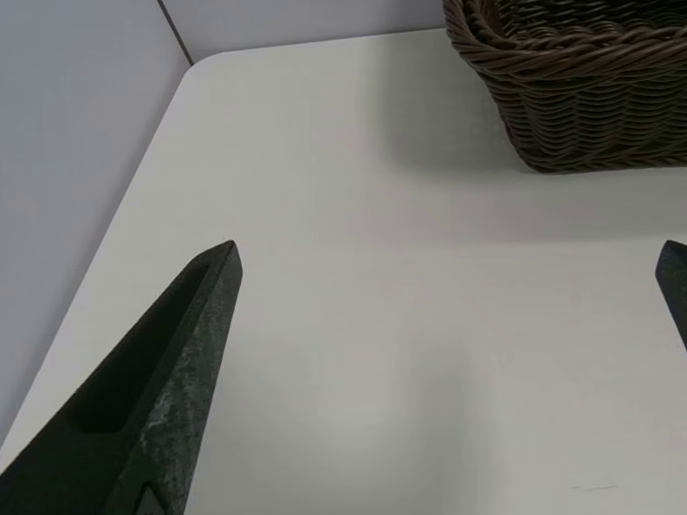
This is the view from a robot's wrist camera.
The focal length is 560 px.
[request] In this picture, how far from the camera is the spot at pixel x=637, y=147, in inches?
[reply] about 10.9 inches
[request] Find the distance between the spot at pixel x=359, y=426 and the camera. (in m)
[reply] about 0.245 meters
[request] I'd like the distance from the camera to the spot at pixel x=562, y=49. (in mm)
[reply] about 212 millimeters
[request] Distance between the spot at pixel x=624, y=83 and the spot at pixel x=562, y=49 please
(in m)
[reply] about 0.037 meters
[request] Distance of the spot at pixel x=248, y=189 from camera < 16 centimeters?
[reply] nope
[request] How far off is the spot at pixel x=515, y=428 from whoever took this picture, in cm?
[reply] about 22.6 centimeters
